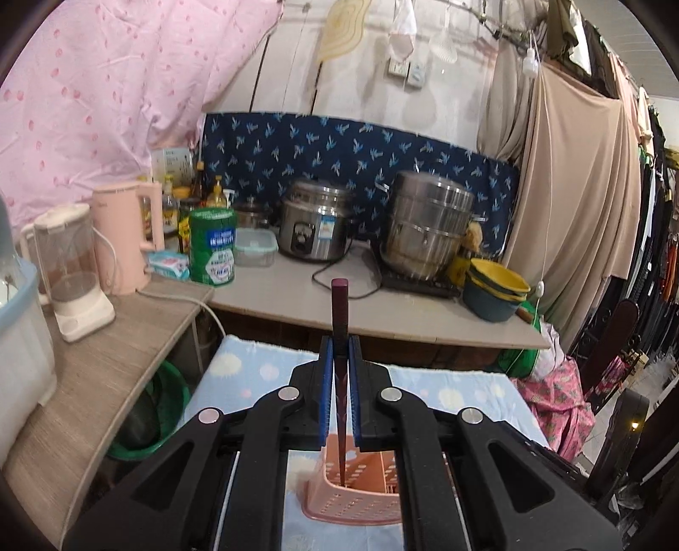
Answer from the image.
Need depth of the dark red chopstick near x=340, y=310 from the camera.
4.3 inches
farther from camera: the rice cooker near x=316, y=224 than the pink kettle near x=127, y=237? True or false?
true
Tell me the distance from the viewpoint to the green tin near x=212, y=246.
22.3 inches
